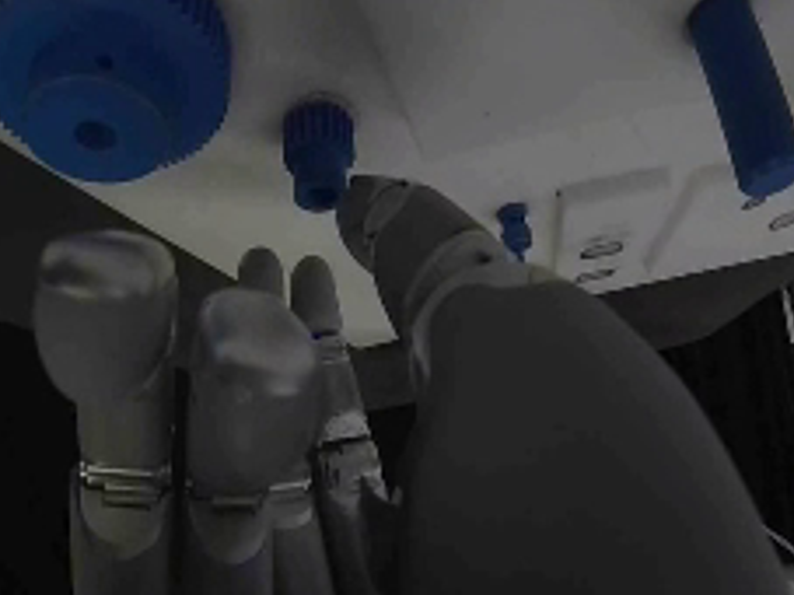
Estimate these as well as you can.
teleop here, will the small blue peg at (320, 152) fit between the pads at 50 mm open?
Yep.

Is a blue gear visible?
Yep.

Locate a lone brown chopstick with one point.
The camera can't see the lone brown chopstick from here.

